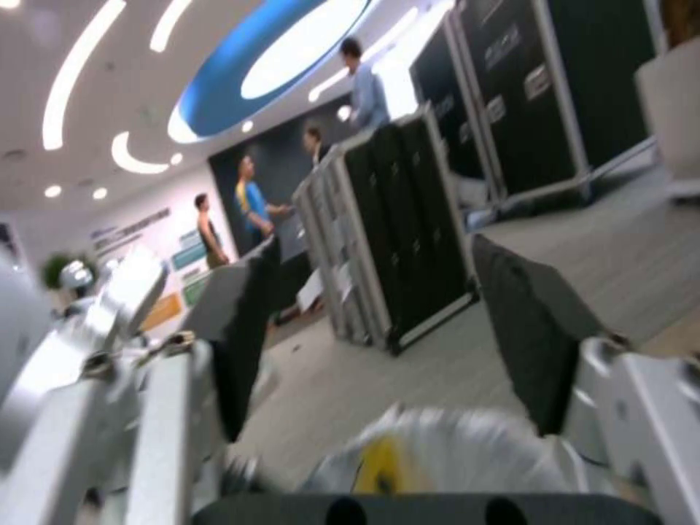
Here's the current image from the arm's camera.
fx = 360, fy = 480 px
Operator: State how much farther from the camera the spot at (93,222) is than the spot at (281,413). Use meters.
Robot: That's about 4.44m.
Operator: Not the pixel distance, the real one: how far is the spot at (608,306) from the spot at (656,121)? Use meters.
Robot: roughly 0.74m
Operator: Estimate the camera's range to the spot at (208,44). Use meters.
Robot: Roughly 4.68m from the viewpoint.
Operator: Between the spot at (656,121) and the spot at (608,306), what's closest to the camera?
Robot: That's the spot at (608,306).
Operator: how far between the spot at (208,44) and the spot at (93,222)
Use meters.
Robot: That's roughly 3.47m.
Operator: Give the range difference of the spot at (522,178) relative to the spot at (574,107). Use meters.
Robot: The spot at (522,178) is farther by 0.53m.
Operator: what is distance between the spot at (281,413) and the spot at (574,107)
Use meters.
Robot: Close to 2.14m.
